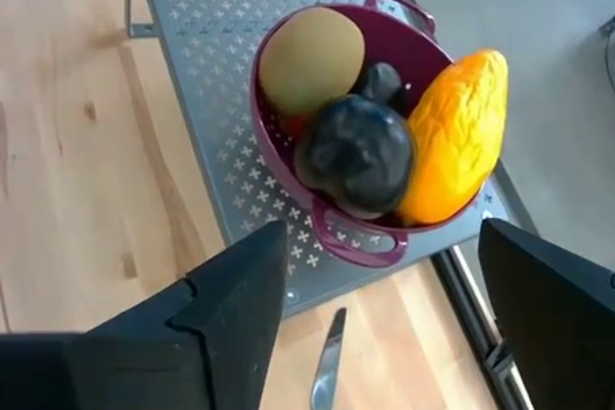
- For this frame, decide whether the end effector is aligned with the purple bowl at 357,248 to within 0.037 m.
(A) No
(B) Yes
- A
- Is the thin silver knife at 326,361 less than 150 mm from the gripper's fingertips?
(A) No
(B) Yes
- A
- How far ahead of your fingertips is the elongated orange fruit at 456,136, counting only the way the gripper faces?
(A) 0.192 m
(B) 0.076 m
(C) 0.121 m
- C
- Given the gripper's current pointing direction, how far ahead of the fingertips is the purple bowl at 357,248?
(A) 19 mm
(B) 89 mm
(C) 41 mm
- B
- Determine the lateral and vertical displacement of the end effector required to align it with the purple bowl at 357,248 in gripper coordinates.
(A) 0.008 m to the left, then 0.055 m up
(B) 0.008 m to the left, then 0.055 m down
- B
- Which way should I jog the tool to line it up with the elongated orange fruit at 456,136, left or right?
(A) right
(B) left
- A
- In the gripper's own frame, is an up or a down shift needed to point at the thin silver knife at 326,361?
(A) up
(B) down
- B
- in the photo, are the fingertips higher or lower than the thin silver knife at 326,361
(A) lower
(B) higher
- B
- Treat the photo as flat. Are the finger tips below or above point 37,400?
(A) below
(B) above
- B
